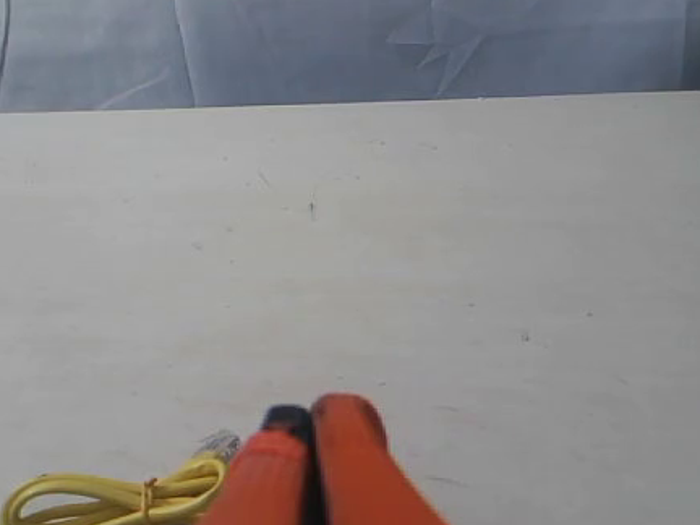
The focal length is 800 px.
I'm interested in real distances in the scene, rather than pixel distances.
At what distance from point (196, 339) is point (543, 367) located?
0.181 metres

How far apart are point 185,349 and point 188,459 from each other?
8.2 centimetres

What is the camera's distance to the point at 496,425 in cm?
36.9

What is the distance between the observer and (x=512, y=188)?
54.7 centimetres

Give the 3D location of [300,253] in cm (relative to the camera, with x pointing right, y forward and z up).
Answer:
(-3.1, 49.7, 0.6)

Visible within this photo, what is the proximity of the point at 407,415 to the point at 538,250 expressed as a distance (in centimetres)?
15.7

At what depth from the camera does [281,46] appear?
77.8 cm

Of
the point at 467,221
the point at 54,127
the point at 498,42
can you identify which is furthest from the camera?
the point at 498,42

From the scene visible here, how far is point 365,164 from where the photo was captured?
590mm

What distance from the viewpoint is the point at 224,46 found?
78.6cm

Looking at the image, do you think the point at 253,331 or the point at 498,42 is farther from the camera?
the point at 498,42

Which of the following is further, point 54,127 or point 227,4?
point 227,4

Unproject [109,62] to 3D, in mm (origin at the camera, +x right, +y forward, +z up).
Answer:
(-249, 814, 207)

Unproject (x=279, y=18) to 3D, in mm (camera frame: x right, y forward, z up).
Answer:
(-68, 762, 234)

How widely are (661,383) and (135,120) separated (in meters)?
0.481

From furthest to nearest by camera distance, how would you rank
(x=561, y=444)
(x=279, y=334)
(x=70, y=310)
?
1. (x=70, y=310)
2. (x=279, y=334)
3. (x=561, y=444)

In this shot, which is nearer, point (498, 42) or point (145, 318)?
point (145, 318)

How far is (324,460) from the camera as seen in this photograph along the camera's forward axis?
10.2cm

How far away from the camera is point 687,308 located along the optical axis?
431 millimetres

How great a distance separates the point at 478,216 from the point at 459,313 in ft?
0.337

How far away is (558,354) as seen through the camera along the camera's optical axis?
407 mm

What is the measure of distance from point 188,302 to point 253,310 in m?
0.040

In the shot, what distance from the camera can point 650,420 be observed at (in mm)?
368
